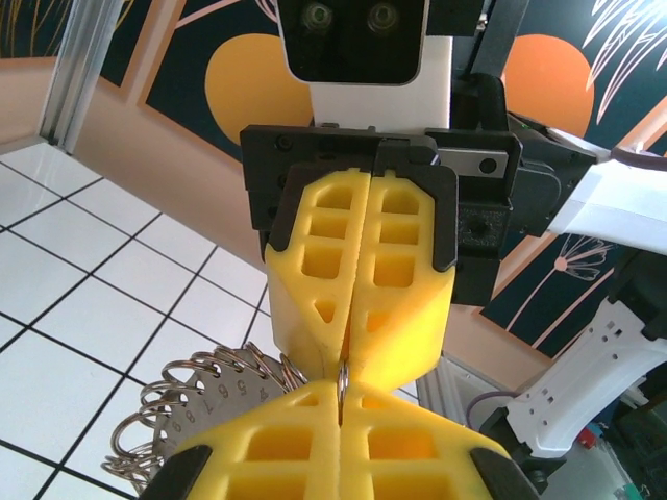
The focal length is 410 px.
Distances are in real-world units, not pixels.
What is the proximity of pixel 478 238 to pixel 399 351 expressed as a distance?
0.079 meters

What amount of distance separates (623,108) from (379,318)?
2.343 ft

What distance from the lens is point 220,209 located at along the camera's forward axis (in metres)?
0.732

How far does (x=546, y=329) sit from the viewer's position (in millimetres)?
804

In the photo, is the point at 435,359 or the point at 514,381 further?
the point at 514,381

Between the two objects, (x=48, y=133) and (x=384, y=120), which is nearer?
(x=384, y=120)

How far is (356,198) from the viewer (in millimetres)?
123

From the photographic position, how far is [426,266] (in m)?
0.107

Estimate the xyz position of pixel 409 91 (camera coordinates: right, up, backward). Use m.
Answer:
(0.027, 0.056, -0.143)

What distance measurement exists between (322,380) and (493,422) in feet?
1.692

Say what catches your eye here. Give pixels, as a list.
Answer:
- keyring (198,401)

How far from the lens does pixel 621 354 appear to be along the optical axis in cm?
39.3

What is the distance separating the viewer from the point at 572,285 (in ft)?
2.490

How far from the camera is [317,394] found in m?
0.083

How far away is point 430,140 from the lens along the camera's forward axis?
0.467ft

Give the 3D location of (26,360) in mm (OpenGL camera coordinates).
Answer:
(-275, -98, -368)

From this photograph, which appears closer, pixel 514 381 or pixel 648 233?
pixel 648 233

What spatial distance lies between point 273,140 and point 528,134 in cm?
16.1
